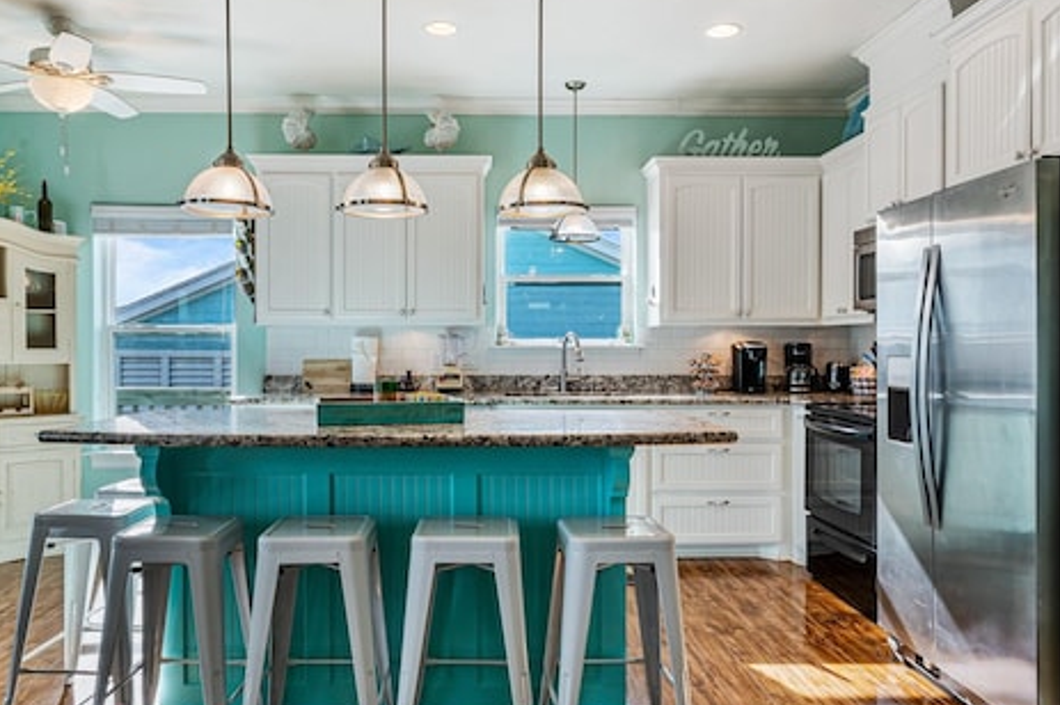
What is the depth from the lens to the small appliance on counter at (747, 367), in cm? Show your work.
Edge pixels: (749, 341), (749, 393)
Actual span across the line of sight ~ 33.1 cm
Apparent span = 393 - 341 = 52 px
Focal length ~ 850 px
Distance = focal length * actual span / apparent span = 850 * 33.1 / 52 = 541.1 cm
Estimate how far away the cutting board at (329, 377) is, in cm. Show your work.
Edge pixels: (301, 377), (351, 377)
Actual span across the line of sight ~ 31.5 cm
Apparent span = 351 - 301 = 50 px
Distance = focal length * actual span / apparent span = 850 * 31.5 / 50 = 535.5 cm
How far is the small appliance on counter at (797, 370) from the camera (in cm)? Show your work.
Edge pixels: (797, 341), (801, 393)
Actual span across the line of sight ~ 33.4 cm
Apparent span = sqrt((801 - 797)**2 + (393 - 341)**2) = 52 px
Distance = focal length * actual span / apparent span = 850 * 33.4 / 52 = 546.0 cm
